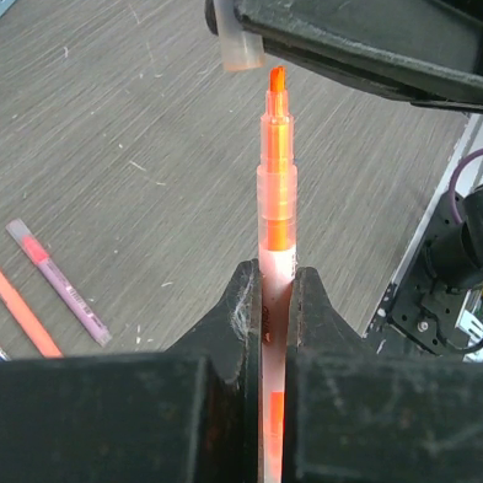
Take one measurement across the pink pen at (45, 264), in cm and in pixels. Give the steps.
Real size ≈ 12.0 cm
Edge pixels: (11, 221), (107, 341)
Apparent size = √((107 - 11)² + (341 - 221)²) = 154 px
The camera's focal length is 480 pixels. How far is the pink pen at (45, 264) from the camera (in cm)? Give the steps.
Distance from the camera = focal length × real size / apparent size = 480 × 12.0 / 154 = 37.4 cm
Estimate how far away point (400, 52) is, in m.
0.12
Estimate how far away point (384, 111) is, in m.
0.60
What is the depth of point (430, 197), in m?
0.57
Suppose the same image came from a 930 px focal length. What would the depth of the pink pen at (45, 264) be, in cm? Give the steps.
Distance from the camera = focal length × real size / apparent size = 930 × 12.0 / 154 = 72.5 cm
